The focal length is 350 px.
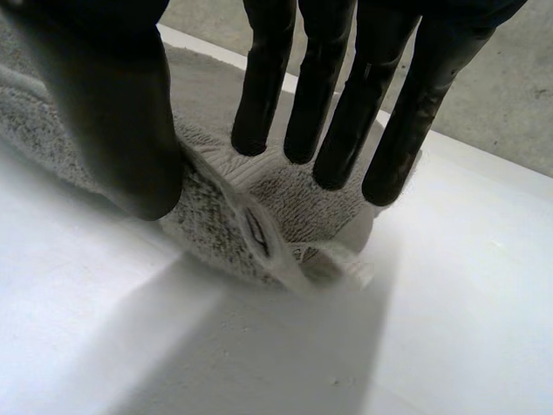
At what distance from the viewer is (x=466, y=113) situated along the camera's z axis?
21.90 inches

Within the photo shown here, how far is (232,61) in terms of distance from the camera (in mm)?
633

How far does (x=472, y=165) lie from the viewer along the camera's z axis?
49.3 cm

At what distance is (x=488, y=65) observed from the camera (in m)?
0.520

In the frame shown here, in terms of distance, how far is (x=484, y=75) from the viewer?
527 mm

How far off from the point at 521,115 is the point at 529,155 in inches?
2.59

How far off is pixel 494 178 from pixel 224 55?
50.7 centimetres

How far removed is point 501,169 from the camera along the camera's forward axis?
507 mm

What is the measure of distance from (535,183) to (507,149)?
80mm

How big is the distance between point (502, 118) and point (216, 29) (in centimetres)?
55.0

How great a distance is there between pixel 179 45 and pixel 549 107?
0.629 metres

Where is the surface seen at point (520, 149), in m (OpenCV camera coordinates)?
(0.387, -0.091, 0.543)

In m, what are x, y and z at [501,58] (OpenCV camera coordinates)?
(0.337, -0.223, 0.509)

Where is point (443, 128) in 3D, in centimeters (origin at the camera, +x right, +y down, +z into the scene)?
(28.2, -13.3, 57.9)

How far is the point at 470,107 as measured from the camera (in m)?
0.551

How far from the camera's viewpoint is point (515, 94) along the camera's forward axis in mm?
520

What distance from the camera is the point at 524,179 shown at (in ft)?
1.640
